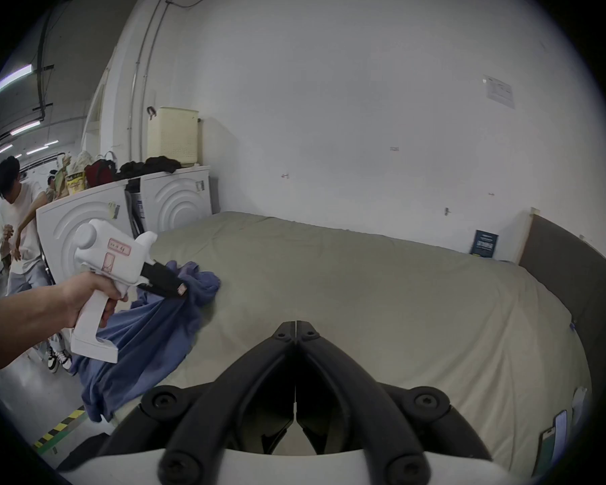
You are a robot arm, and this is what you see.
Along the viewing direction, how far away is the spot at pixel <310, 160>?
Maybe 107.1 centimeters.

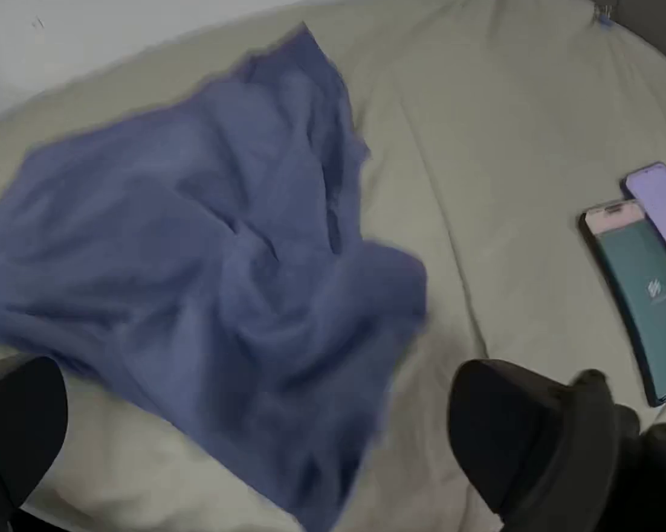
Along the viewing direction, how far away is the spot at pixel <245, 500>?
Maybe 17.7 centimeters.

